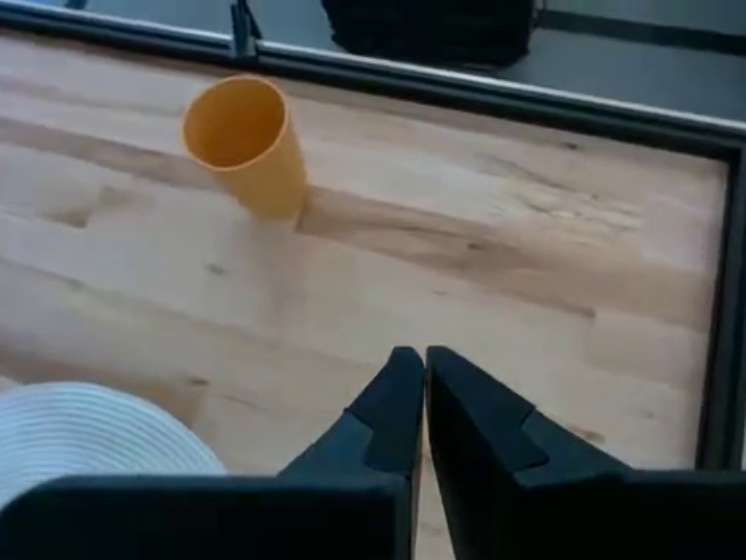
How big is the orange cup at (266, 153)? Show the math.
Real size: about 11.0 cm
Edges: (205, 92), (307, 194)
Size in pixels = sqrt((307 - 205)^2 + (194 - 92)^2) = 144 px
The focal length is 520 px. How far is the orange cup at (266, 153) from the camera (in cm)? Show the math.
Depth = focal length * real size / size in pixels = 520 * 11.0 / 144 = 39.7 cm
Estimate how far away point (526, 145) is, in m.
0.45
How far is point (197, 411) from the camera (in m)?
0.40
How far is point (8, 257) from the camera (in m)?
0.47
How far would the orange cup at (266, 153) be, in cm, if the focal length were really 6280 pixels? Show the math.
Depth = focal length * real size / size in pixels = 6280 * 11.0 / 144 = 479.7 cm
